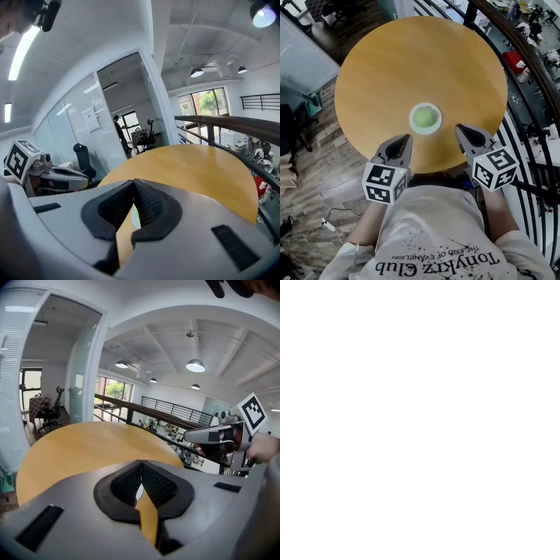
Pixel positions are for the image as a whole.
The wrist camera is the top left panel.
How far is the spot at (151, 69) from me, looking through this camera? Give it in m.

1.117 meters

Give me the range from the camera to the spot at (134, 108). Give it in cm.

429.0 centimeters

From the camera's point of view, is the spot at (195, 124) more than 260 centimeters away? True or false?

true

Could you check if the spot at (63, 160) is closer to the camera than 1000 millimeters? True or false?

false

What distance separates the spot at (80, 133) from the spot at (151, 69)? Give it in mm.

1892 millimeters

